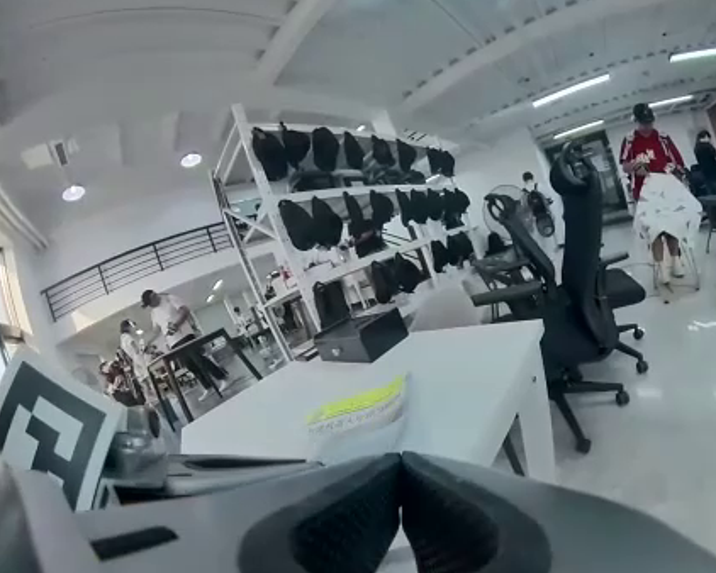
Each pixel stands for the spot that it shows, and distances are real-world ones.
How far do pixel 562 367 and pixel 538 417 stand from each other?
52.3 cm

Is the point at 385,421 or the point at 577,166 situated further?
the point at 577,166

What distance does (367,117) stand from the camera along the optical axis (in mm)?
2623

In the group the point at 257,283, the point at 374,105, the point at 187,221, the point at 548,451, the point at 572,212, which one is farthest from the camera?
the point at 187,221

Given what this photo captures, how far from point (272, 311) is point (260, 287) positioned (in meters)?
0.168

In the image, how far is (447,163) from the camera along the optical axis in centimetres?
223.2

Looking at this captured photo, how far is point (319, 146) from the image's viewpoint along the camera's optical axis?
1.349 meters

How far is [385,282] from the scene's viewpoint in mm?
1404

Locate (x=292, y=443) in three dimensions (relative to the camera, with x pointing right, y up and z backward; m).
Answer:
(-0.106, -0.231, -0.341)

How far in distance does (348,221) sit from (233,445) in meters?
1.191

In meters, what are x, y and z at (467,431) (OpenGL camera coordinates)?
(0.110, -0.148, -0.219)

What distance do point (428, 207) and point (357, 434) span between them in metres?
1.834

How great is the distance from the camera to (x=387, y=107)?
2.809 metres

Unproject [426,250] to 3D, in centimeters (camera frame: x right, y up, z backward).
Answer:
(48.3, 26.9, -179.1)

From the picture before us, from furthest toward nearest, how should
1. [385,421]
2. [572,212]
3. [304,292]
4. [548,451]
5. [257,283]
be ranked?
[257,283], [304,292], [572,212], [548,451], [385,421]

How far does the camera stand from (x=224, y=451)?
0.402 m

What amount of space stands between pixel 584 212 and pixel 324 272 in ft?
3.589

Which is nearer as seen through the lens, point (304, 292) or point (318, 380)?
point (318, 380)

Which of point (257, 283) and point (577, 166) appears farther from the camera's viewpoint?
point (257, 283)

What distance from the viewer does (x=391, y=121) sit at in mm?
2738

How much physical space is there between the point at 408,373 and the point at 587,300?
71.9 cm

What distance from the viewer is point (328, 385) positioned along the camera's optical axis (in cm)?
52.3

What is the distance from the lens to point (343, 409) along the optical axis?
13.71 inches
